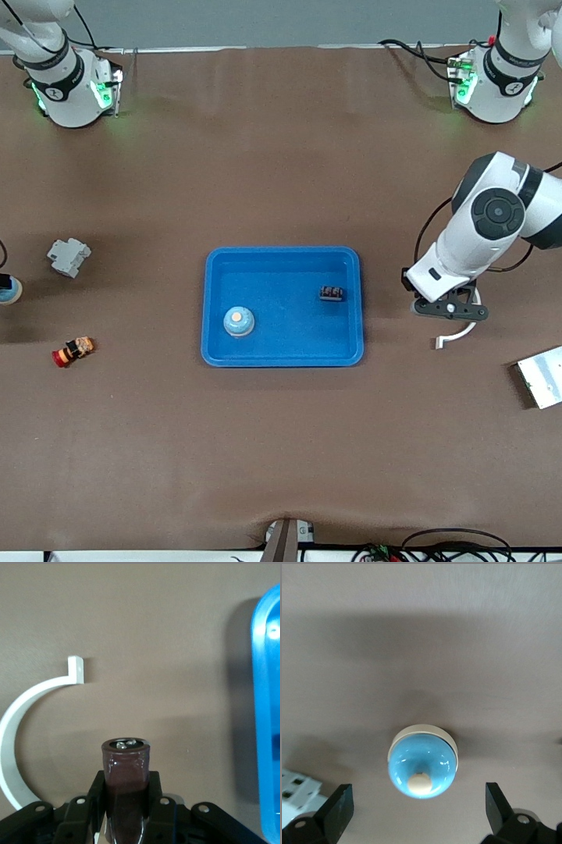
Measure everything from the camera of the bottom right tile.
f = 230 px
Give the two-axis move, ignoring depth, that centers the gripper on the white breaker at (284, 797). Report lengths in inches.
Shift it 4.9 inches to the left and 1.1 inches down.
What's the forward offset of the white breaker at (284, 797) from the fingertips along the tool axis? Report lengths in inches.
That'd be 1.5 inches.
